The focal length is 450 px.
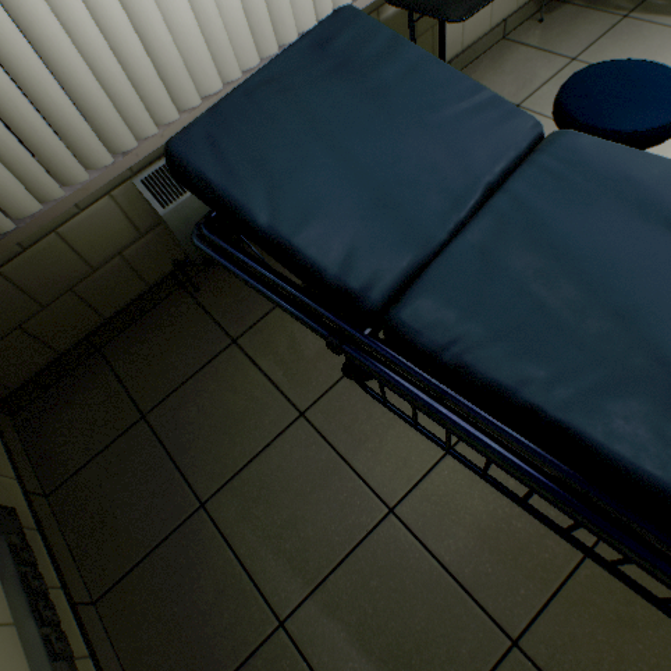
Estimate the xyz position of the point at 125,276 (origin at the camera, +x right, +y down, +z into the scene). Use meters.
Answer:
(-0.96, -0.27, 2.04)

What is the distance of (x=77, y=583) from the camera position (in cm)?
157

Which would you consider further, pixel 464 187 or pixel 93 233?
pixel 93 233

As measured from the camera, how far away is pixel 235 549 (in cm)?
157

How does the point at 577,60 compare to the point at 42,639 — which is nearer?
the point at 42,639

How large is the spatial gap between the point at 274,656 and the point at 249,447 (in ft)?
2.25

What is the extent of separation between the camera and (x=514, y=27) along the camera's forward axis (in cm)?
282

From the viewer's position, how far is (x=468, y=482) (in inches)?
60.6

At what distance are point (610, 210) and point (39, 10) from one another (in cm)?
159

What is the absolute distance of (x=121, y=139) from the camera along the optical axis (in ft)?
5.20

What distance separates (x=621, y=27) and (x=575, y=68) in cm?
47

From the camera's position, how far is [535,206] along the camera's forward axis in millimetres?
1039

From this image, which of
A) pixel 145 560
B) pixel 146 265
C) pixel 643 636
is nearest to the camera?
pixel 643 636

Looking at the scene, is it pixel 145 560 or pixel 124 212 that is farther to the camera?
pixel 124 212

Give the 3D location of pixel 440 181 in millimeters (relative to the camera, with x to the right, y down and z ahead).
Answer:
(260, -380, 1105)

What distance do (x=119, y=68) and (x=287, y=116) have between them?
0.71 m

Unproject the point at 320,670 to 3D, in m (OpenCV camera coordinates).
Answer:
(-0.05, 1.02, 1.35)

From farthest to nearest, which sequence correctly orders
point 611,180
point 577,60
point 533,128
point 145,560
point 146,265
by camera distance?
point 577,60 → point 146,265 → point 145,560 → point 533,128 → point 611,180

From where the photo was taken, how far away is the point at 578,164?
1.07 meters

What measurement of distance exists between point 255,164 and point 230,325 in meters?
1.08

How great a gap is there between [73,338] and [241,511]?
3.76ft

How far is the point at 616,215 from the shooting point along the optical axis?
996mm

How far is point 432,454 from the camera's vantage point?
5.28 feet
